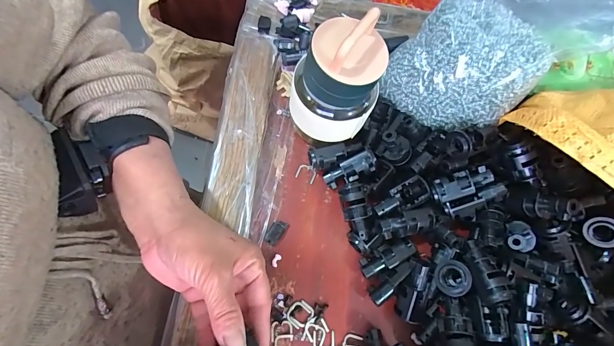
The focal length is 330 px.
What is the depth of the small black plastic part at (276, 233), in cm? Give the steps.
Opposite edges: (282, 221), (268, 244)
Physical size: about 2.5 cm
Size in pixels = sqrt((282 - 268)^2 + (244 - 221)^2) = 27 px
Distance from the camera = focal length * physical size / size in pixels = 330 * 2.5 / 27 = 30.6 cm
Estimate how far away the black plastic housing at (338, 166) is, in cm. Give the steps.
Opposite edges: (309, 161), (376, 161)
Physical size: about 6.5 cm
Size in pixels = 376 - 309 = 67 px
Distance from the camera = focal length * physical size / size in pixels = 330 * 6.5 / 67 = 32.0 cm
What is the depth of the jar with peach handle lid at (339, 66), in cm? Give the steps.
Opposite edges: (373, 7), (333, 142)
Physical size: about 11.6 cm
Size in pixels = sqrt((373 - 333)^2 + (142 - 7)^2) = 141 px
Distance from the camera = focal length * physical size / size in pixels = 330 * 11.6 / 141 = 27.1 cm
